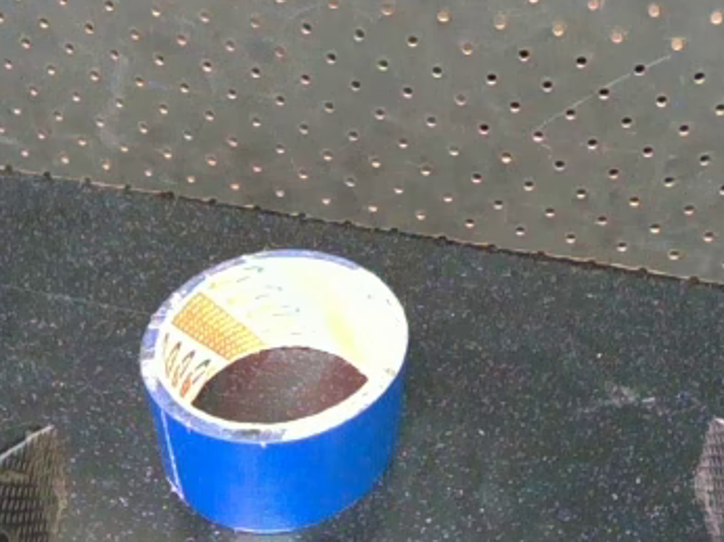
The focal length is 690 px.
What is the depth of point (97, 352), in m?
0.286
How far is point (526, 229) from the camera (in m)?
0.346
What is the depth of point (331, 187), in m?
0.360
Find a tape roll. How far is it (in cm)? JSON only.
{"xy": [268, 476], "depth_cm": 20.8}
